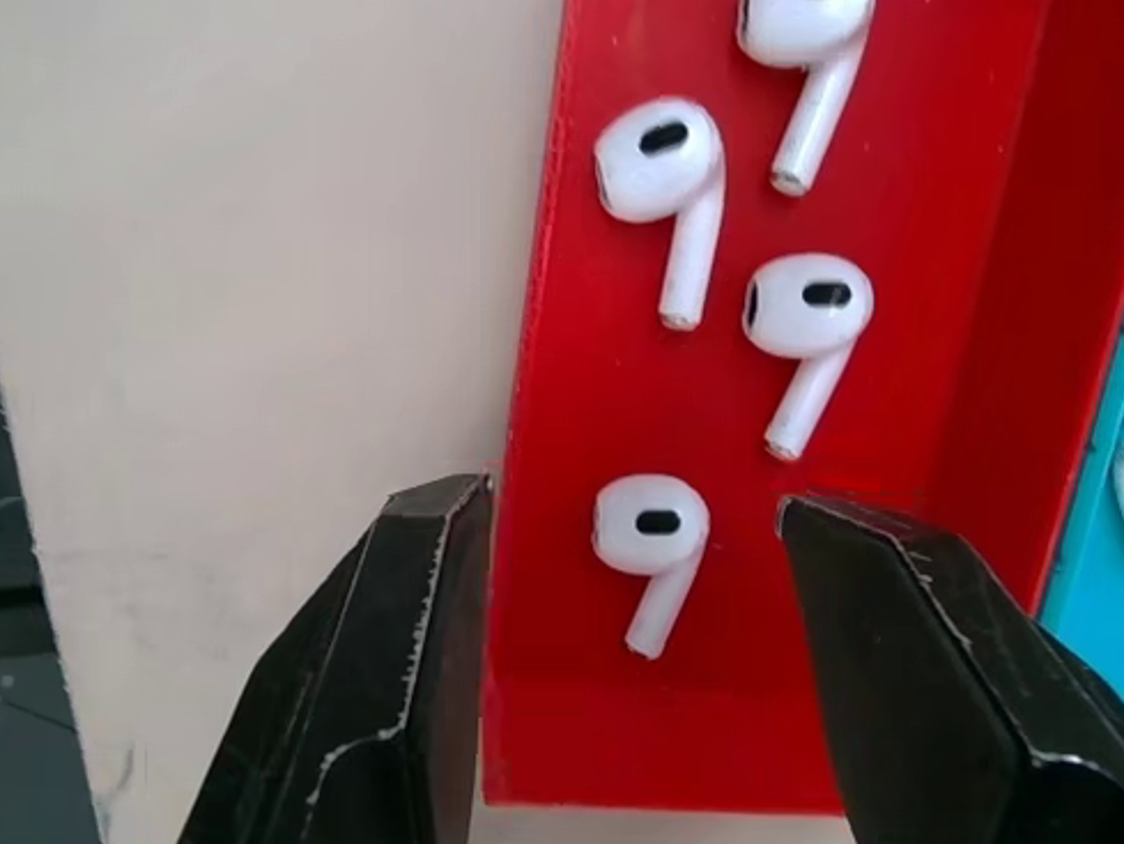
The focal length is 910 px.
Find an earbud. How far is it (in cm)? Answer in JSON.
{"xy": [807, 1], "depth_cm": 11.6}
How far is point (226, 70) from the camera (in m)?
0.123
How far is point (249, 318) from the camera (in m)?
0.132
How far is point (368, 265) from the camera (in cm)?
13.2
